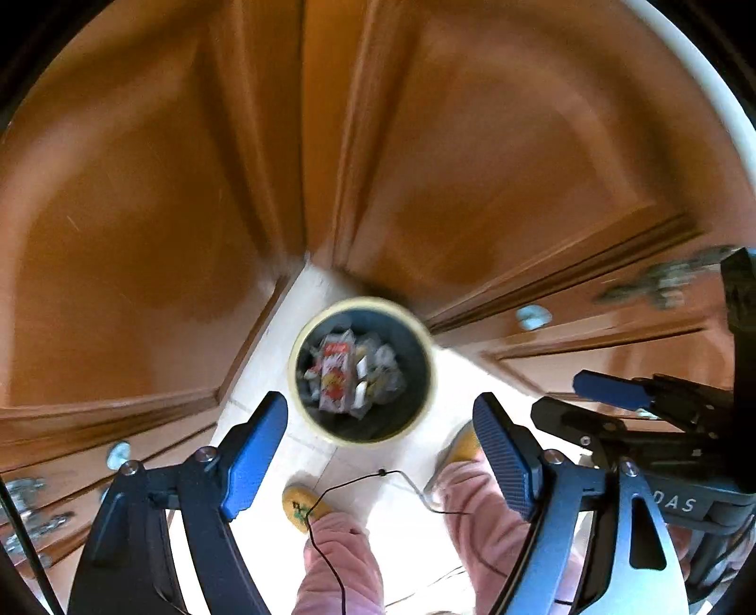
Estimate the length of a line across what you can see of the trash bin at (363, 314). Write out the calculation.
Physical span ≈ 23.1 cm
Edge pixels: (287, 377), (432, 364)
Span in pixels = √((432 - 287)² + (377 - 364)²) = 146 px
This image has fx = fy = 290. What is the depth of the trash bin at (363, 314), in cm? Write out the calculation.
Depth = focal length · physical span / span in pixels = 290 · 23.1 / 146 = 45.9 cm
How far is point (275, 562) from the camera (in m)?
0.525
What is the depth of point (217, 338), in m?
0.360
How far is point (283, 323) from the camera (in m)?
0.632
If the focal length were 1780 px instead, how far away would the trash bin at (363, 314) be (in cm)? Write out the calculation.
Depth = focal length · physical span / span in pixels = 1780 · 23.1 / 146 = 281.6 cm
